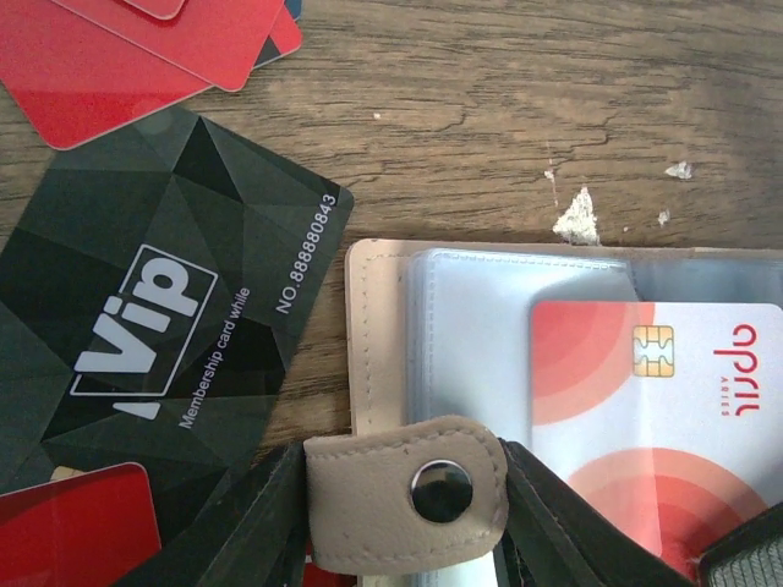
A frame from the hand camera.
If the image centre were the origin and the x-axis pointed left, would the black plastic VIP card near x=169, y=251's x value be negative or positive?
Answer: positive
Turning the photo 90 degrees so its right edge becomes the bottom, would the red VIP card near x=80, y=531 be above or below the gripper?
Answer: above
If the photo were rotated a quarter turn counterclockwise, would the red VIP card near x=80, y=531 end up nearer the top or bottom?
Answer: bottom
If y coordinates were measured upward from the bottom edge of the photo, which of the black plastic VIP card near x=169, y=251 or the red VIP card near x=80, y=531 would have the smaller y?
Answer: the red VIP card
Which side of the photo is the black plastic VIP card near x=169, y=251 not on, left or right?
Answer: right
